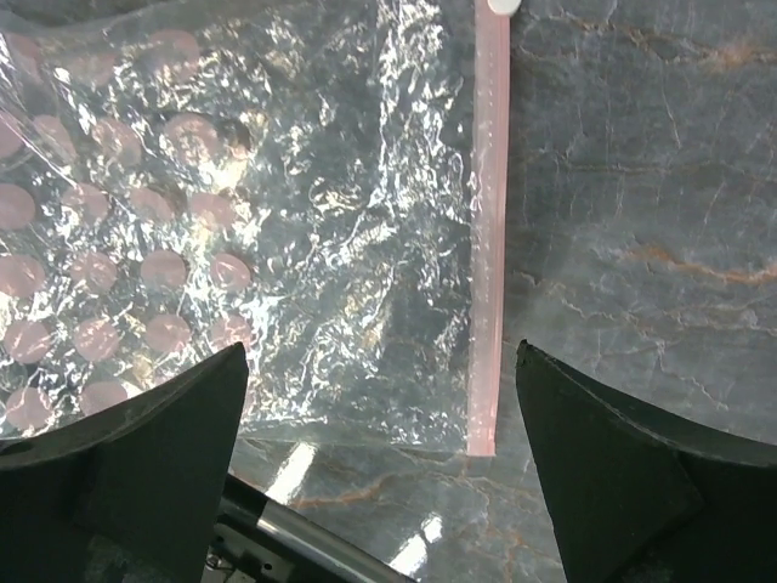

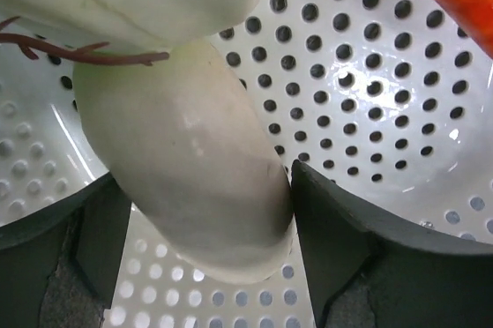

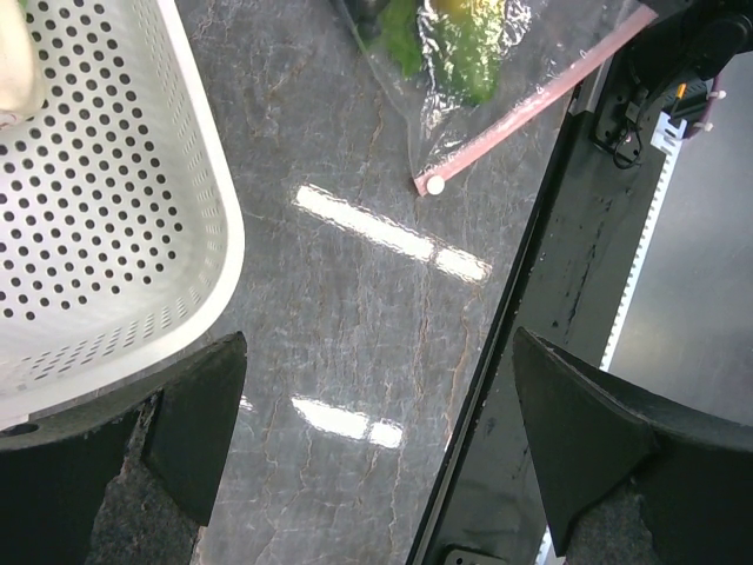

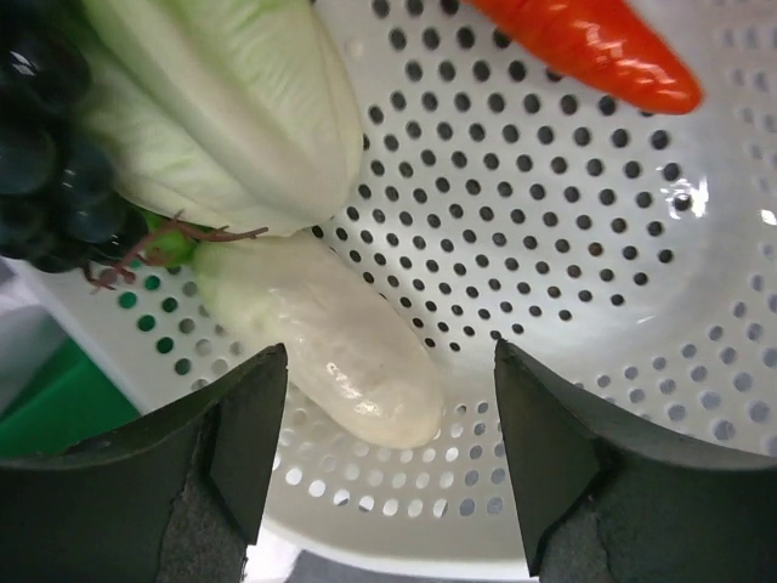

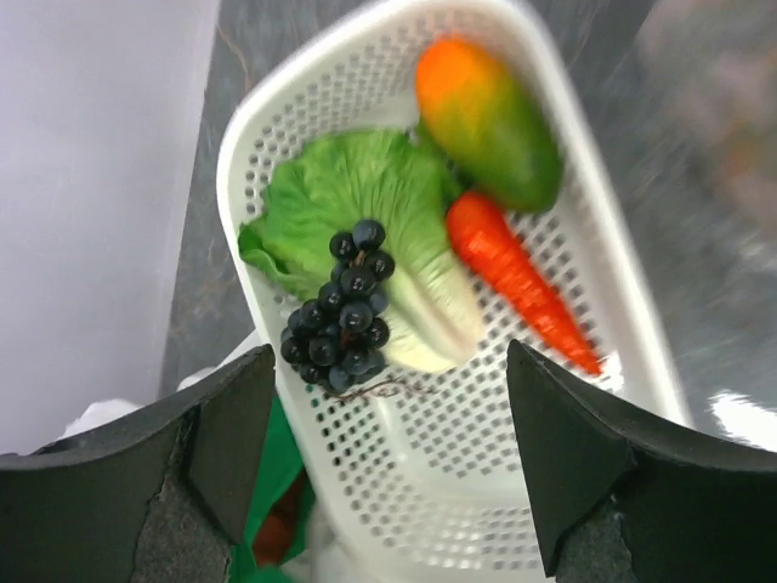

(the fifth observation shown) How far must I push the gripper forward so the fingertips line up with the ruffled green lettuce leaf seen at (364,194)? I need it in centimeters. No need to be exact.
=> 14cm
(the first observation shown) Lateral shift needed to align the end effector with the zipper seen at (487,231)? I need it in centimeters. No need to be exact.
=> right by 6cm
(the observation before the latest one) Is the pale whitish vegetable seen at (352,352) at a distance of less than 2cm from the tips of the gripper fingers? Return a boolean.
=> false
